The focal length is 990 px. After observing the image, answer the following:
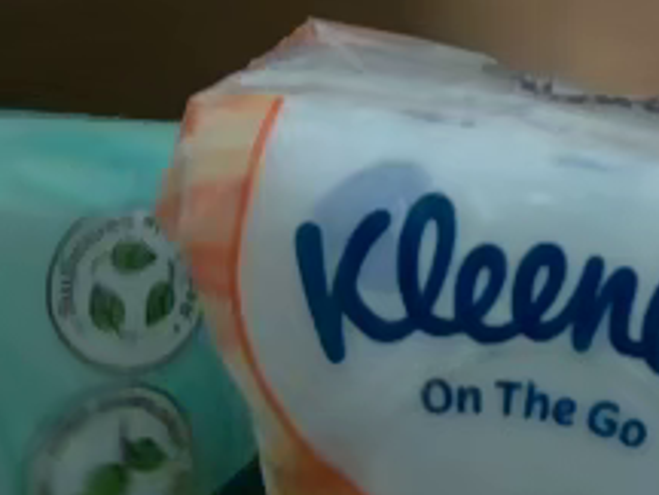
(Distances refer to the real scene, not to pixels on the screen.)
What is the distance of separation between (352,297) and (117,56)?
0.202ft

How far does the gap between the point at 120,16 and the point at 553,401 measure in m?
0.072

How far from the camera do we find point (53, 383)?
10.4 cm

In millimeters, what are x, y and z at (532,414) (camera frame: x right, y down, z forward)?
(13, 10, 62)

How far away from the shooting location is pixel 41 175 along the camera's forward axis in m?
0.101

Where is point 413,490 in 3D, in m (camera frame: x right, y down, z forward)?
(0.006, 0.015, 0.065)

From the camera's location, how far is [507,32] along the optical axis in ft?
0.428

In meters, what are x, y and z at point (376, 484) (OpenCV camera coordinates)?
(0.003, 0.015, 0.066)

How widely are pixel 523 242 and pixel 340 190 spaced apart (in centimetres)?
1.1

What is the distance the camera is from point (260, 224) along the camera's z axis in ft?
0.208

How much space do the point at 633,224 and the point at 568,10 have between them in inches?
3.28

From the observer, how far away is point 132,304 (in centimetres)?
10.5

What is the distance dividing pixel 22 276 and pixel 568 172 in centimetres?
6.1

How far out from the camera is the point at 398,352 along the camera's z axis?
63mm

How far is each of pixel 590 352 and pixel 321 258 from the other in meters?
0.018

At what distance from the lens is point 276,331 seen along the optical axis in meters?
0.065

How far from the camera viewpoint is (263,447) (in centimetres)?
7.0

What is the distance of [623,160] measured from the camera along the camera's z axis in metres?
0.058
